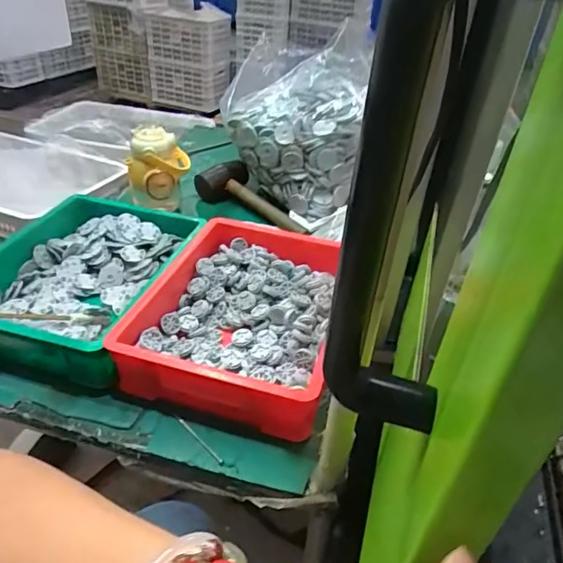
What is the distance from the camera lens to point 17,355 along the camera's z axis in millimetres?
628

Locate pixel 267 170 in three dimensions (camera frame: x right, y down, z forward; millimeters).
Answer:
(-31, -236, 1021)

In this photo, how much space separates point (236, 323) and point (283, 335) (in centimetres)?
7.8

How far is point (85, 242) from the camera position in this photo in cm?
82.3

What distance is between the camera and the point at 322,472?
51.9 centimetres

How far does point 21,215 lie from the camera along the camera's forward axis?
3.788ft

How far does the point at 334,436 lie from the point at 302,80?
798 mm

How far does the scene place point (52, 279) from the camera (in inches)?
30.97

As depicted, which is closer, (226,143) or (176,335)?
(176,335)

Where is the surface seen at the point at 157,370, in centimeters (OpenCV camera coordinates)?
(-14.5, 10.4, 56.0)

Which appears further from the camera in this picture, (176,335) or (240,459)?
(176,335)

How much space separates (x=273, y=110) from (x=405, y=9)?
945 millimetres

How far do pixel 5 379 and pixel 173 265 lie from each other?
268 mm

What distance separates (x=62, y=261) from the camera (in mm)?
800

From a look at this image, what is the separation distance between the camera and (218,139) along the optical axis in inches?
54.40

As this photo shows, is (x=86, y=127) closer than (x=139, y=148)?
No

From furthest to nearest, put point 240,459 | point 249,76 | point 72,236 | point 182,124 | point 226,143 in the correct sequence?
point 182,124 > point 226,143 > point 249,76 > point 72,236 > point 240,459

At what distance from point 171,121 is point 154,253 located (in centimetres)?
128.3

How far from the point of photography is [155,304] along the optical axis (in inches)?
26.21

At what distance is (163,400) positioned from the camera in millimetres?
609

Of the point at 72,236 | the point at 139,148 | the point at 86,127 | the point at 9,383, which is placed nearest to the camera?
the point at 9,383

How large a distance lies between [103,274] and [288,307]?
1.051 feet

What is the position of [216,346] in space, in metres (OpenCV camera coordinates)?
(-0.091, 0.091, 0.677)
